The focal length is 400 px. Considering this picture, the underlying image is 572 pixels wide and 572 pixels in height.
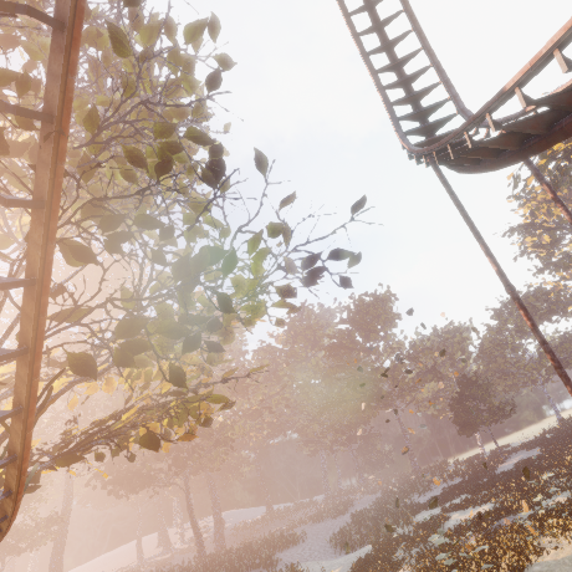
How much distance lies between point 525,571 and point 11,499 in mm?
17054

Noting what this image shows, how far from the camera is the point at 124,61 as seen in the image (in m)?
9.84

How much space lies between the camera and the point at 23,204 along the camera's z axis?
4.47 m

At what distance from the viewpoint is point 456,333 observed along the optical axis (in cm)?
6799

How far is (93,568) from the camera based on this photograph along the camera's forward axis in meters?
84.1

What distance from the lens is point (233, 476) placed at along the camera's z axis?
82152 mm

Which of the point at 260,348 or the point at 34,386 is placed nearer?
the point at 34,386

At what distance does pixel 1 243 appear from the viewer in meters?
9.83

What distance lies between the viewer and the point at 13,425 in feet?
19.5

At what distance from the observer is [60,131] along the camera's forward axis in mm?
4417

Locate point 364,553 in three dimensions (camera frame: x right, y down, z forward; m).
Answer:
(5.46, 17.79, 27.21)

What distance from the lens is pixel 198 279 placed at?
26.0 feet

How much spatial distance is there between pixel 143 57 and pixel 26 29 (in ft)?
15.1

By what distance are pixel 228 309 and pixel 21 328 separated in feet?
10.4

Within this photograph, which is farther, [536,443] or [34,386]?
[536,443]

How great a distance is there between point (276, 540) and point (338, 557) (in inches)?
546

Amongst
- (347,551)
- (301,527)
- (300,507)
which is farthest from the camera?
(300,507)

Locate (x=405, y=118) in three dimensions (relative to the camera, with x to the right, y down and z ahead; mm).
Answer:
(4333, -6015, 13526)

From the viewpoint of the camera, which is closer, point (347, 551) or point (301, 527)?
point (347, 551)

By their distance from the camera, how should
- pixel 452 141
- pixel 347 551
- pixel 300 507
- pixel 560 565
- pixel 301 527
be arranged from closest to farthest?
pixel 452 141 < pixel 347 551 < pixel 560 565 < pixel 301 527 < pixel 300 507

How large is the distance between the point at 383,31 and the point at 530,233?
55.7m

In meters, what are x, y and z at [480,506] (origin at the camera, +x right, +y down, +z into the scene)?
(13.17, 14.71, 26.27)

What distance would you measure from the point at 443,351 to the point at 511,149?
926cm
